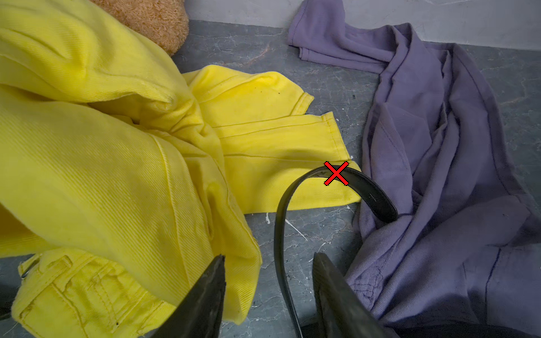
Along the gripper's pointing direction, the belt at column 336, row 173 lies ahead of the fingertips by 6.1 inches.
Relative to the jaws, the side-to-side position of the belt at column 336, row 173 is 3.5 inches to the right.
